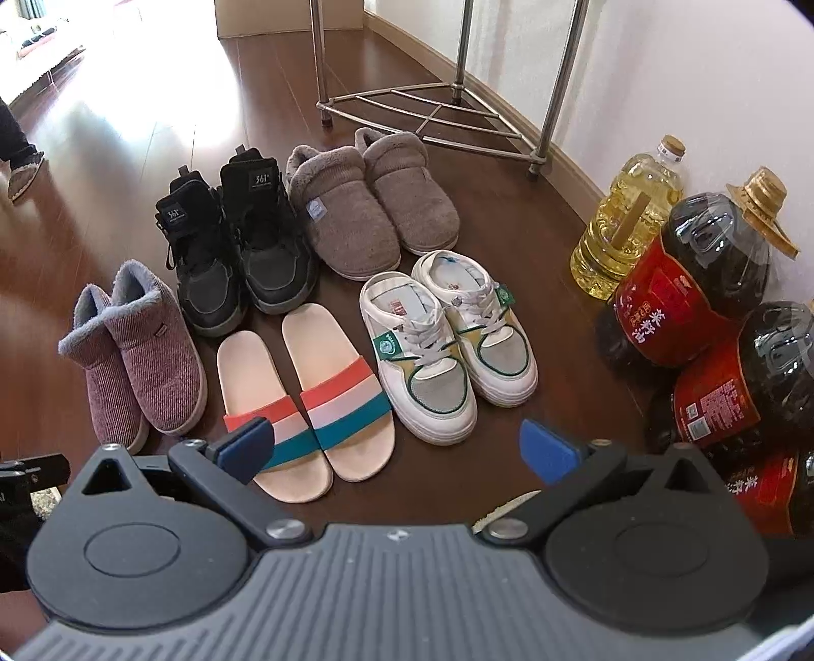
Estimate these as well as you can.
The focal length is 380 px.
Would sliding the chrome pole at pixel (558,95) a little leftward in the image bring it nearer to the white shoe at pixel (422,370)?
Yes
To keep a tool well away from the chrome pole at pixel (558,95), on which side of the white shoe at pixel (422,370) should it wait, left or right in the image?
Left
